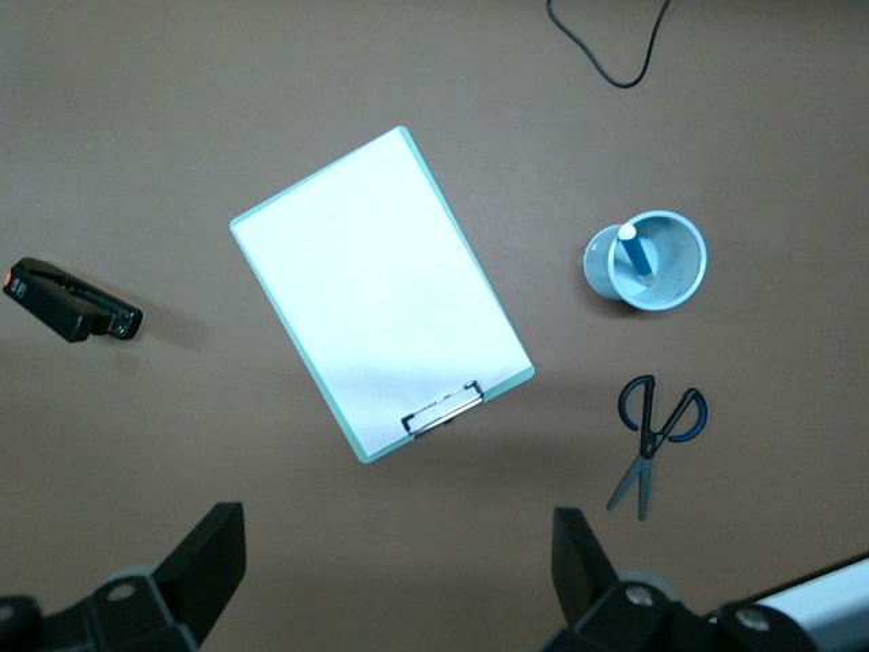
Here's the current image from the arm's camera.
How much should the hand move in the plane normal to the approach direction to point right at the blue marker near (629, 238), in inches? right 7.1 inches, up 4.1 inches
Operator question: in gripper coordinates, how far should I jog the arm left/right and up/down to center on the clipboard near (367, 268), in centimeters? left 6.3 centimeters, up 7.7 centimeters
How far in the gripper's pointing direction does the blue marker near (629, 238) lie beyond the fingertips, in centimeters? 30.5 centimeters
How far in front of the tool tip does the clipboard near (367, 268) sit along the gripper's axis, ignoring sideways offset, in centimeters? 42.8 centimeters
